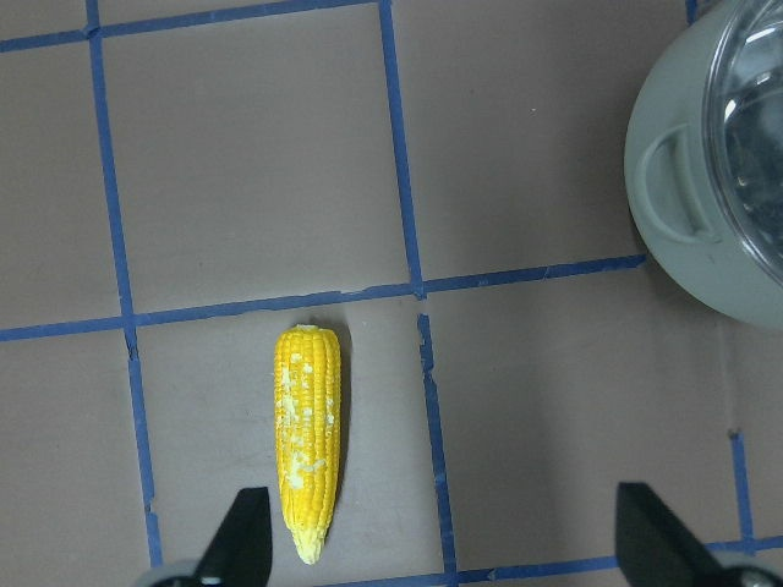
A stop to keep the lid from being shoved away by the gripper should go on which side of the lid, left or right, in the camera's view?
right
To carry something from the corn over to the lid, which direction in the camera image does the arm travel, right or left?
right
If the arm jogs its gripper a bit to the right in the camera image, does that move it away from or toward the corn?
away from
